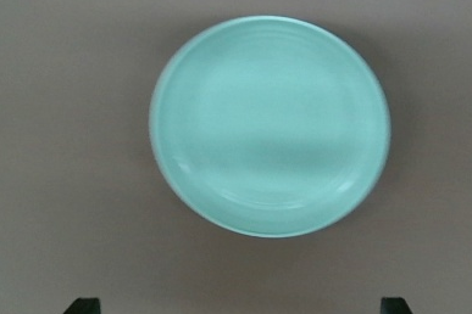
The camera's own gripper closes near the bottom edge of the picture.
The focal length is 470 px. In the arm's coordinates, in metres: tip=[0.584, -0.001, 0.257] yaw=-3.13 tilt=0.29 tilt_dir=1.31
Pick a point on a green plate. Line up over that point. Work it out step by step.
Green plate: at (270, 118)
Going straight down, the gripper lands at: (283, 92)
Offset right in the picture ≈ -0.011 m
Offset up in the picture ≈ -0.024 m
Picture right, in the arm's axes = (cos(yaw), sin(yaw)) = (cos(-3.13), sin(-3.13)) = (-1.000, -0.012)
Picture up, in the arm's axes = (-sin(yaw), cos(yaw)) = (0.012, -1.000)
Move = offset right * picture right + offset up * picture up = -0.011 * (-1.000, -0.012) + (-0.024) * (0.012, -1.000) = (0.011, 0.024) m
New position = tip + move = (0.584, -0.001) + (0.011, 0.024) = (0.595, 0.023) m
Length of the move = sqrt(0.011^2 + 0.024^2) = 0.026 m
Already lined up (within 0.02 m)? 0.026 >= 0.02, so no
